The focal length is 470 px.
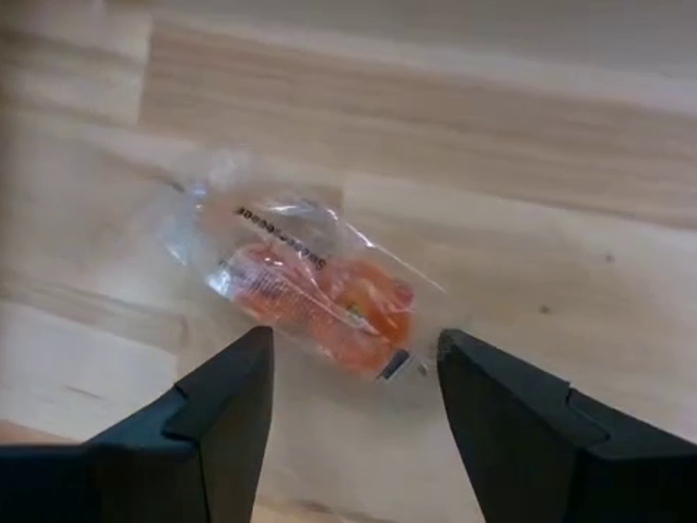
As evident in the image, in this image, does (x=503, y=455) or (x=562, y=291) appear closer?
(x=503, y=455)

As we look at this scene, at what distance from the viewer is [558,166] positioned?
0.350 feet

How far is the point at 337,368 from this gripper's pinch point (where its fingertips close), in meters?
0.010

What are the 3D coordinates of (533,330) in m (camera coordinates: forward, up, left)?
(0.111, -0.016, -0.042)

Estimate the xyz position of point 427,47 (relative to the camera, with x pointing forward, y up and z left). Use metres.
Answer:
(0.107, 0.048, -0.017)

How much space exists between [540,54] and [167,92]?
8.7 cm

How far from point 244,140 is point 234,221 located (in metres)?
0.020

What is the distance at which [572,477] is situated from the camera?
62mm

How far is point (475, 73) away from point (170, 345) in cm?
9.9

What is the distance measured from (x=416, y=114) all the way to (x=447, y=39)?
0.057 ft

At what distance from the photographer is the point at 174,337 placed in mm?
120

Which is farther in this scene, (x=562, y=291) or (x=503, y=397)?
(x=562, y=291)

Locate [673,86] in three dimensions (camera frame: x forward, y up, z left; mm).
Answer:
(103, 37, -68)

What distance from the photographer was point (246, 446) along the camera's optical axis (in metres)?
0.079

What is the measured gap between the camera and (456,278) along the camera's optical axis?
11.1cm

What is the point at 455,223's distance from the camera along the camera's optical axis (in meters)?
0.110

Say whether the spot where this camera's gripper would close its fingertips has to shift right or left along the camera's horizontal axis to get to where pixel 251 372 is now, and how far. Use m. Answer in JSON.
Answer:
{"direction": "left", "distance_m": 0.019}

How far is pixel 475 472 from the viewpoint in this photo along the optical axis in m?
0.089

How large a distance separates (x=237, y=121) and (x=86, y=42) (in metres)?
0.045

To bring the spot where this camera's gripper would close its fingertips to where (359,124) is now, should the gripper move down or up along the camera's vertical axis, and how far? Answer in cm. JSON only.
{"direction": "up", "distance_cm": 5.2}

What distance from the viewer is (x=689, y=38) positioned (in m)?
0.102

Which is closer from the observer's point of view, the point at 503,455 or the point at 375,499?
the point at 503,455

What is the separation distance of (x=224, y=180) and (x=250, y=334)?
0.131 ft

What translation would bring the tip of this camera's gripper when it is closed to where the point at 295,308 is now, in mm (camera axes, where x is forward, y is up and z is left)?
(6, 8, 15)

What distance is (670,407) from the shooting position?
10.9cm
